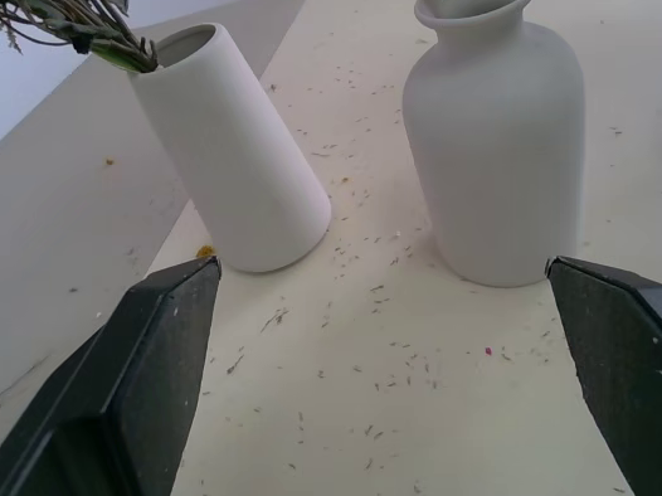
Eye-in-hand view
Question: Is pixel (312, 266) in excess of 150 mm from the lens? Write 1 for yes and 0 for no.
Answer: 1

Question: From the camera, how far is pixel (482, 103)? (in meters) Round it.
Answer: roughly 0.18 m

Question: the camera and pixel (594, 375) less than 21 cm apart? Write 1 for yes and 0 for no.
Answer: 1

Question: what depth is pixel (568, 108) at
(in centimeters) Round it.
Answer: roughly 18 cm

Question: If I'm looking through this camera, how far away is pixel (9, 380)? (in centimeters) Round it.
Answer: roughly 30 cm

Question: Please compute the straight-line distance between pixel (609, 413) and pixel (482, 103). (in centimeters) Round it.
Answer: roughly 13 cm

